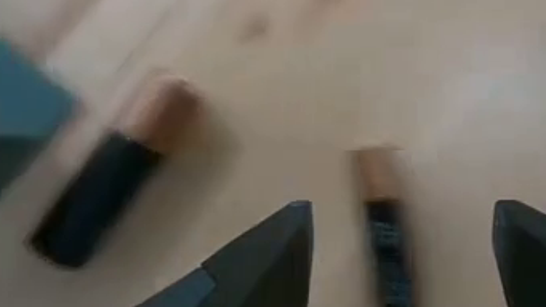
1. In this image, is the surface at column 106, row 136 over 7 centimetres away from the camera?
yes
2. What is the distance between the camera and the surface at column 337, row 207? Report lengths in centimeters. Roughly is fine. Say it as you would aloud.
thirteen centimetres
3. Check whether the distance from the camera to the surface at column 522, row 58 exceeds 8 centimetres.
yes
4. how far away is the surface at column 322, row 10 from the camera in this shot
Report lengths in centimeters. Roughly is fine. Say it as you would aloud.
thirteen centimetres
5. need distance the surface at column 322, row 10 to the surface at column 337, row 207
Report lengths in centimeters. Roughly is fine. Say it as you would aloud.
five centimetres
